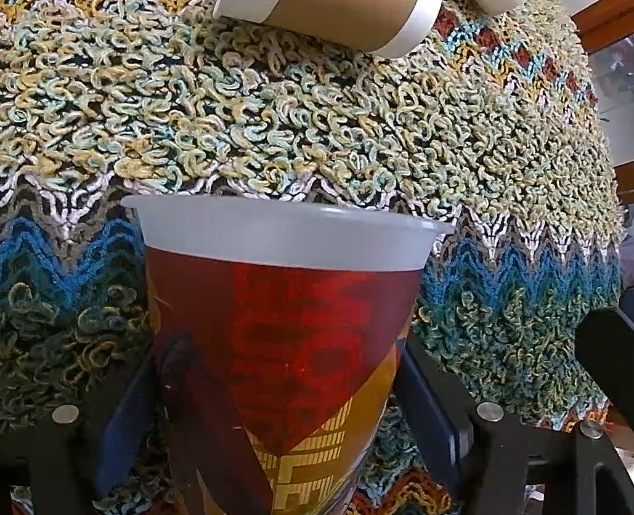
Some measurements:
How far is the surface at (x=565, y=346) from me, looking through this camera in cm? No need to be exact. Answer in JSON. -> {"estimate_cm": 22}
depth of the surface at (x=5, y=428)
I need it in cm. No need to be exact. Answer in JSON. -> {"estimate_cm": 10}
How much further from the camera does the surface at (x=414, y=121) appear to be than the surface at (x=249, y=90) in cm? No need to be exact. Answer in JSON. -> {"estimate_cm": 3}
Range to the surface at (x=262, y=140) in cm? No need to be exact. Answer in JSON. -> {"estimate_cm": 15}
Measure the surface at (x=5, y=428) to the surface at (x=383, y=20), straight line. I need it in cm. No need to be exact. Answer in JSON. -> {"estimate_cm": 22}
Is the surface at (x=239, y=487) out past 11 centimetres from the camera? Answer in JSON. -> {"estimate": false}
